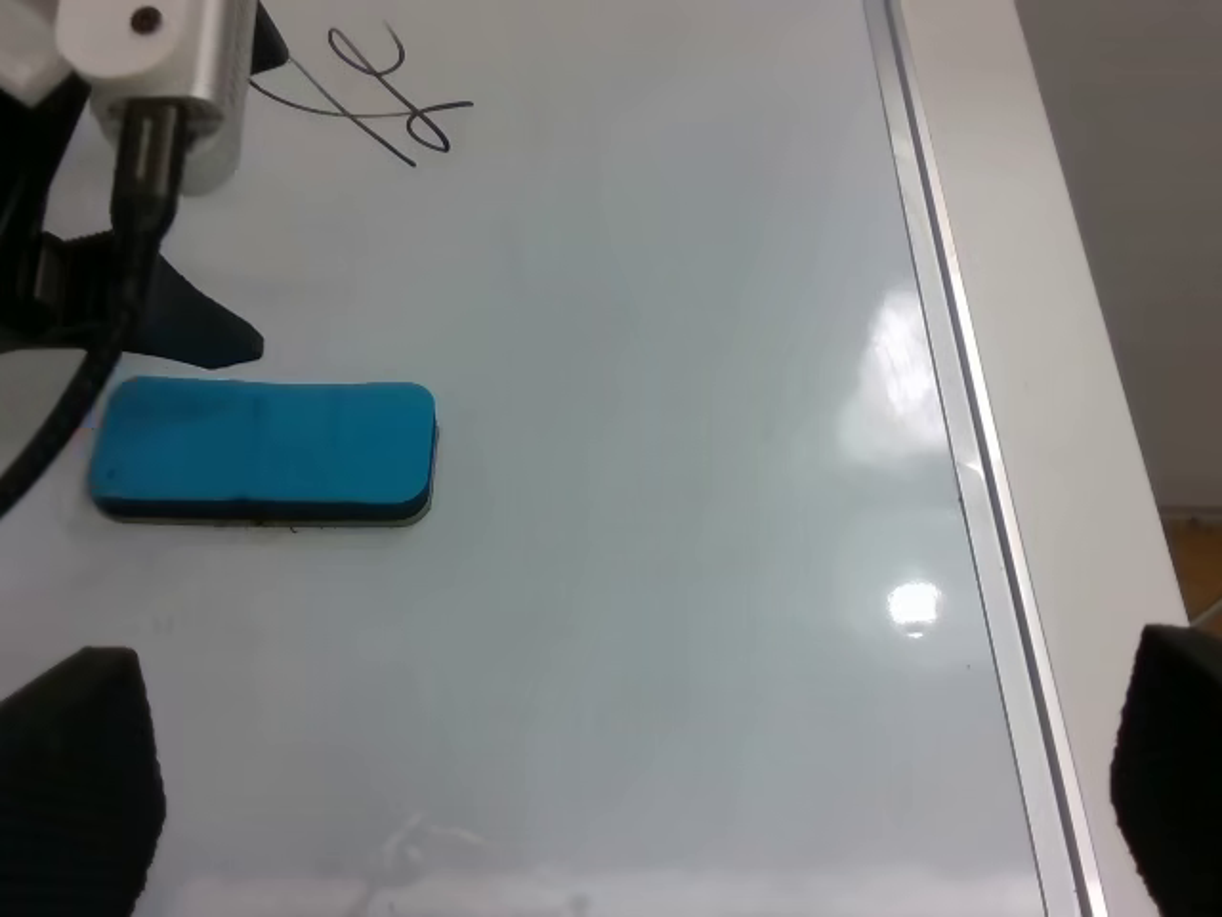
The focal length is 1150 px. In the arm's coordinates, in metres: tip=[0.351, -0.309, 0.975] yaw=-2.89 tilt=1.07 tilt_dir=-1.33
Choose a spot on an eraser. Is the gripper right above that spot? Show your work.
Eraser: at (262, 447)
Where the gripper would land: below the image
Offset right in the image ≈ -0.112 m
Offset up in the image ≈ 0.191 m
Image right, in the arm's axes = (cos(yaw), sin(yaw)) = (cos(-2.89), sin(-2.89)) = (-0.969, -0.249)
Image up, in the arm's axes = (-sin(yaw), cos(yaw)) = (0.249, -0.969)
Move = offset right · image right + offset up · image up = -0.112 · (-0.969, -0.249) + 0.191 · (0.249, -0.969) = (0.156, -0.157) m
New position = tip + move = (0.351, -0.309) + (0.156, -0.157) = (0.507, -0.466) m
Distance to move = √(0.156² + (-0.157)²) = 0.221 m
Lined up (within 0.02 m)? 0.221 ≥ 0.02, so no
